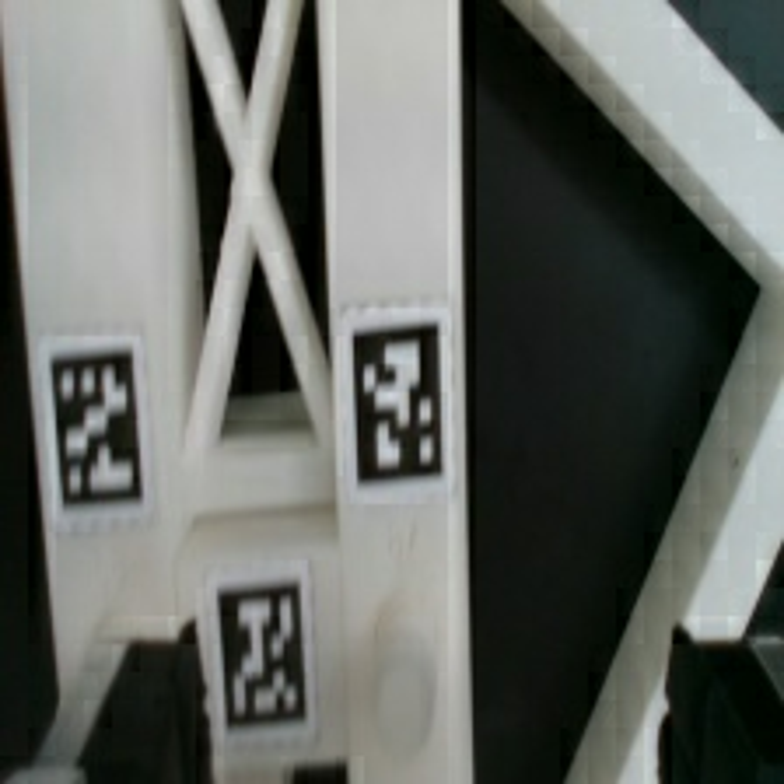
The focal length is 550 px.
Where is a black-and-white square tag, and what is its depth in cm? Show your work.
Location: (92, 393)
Endpoints: (45, 434), (146, 429)
Span in the image = √((146 − 45)² + (434 − 429)²) = 101 px
Physical span ≈ 2.4 cm
Depth = focal length × physical span ÷ span in the image = 550 × 2.4 ÷ 101 = 13.1 cm
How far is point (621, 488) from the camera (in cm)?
22.7
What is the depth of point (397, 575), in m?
0.132
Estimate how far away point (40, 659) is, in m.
0.242
